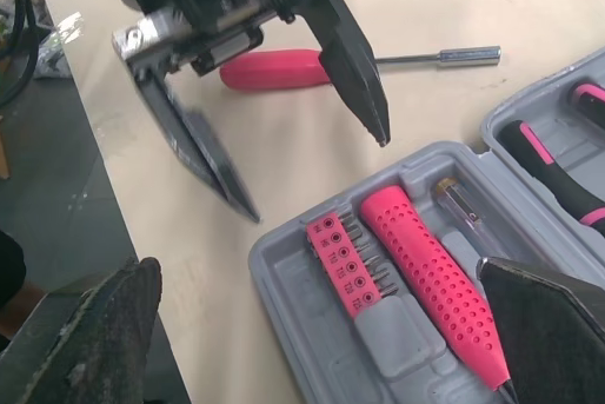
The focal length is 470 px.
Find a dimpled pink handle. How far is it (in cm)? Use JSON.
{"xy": [457, 309], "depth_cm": 18.5}
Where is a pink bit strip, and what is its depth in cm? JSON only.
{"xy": [604, 213], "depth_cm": 18.6}
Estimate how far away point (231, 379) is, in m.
0.22
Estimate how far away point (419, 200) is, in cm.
22.2
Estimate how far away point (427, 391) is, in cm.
18.0
